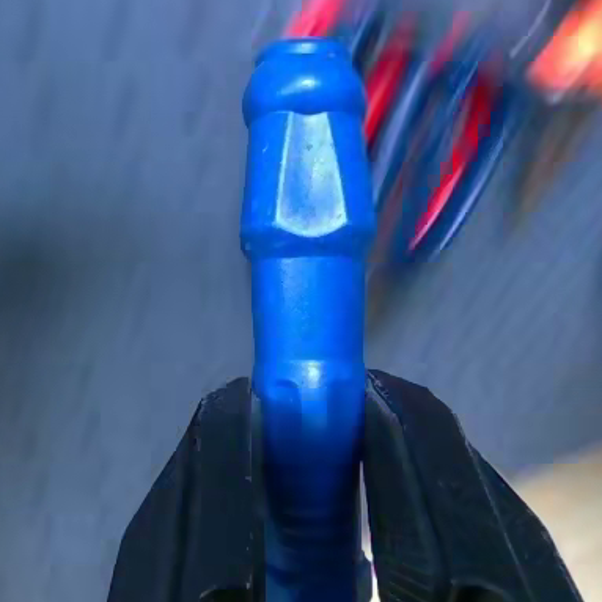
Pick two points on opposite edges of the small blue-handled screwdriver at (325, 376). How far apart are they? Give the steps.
True size ≈ 1.6 cm
Endpoints: (253, 376), (365, 376)
Size in pixels = 365 − 253 = 112 px
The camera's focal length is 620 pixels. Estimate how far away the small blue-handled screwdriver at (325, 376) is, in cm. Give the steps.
Depth = focal length × true size / size in pixels = 620 × 1.6 / 112 = 8.9 cm
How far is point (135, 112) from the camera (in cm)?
20.7
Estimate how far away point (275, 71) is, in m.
0.095
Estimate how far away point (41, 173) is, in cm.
20.4
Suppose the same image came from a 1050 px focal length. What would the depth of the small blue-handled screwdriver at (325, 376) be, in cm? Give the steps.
Depth = focal length × true size / size in pixels = 1050 × 1.6 / 112 = 15.0 cm
